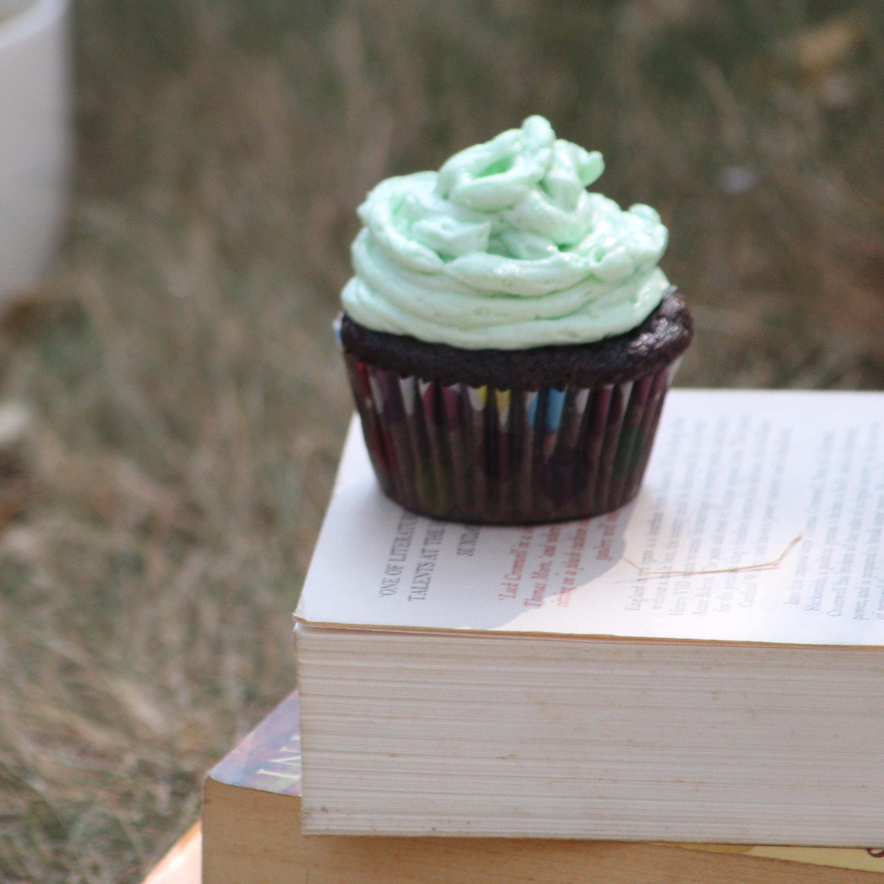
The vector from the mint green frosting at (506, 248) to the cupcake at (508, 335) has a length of 1.8 cm.
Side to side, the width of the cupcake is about 6.9 cm.
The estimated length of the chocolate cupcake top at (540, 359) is 6.7 cm.
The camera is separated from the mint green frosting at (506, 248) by 47.4 cm.
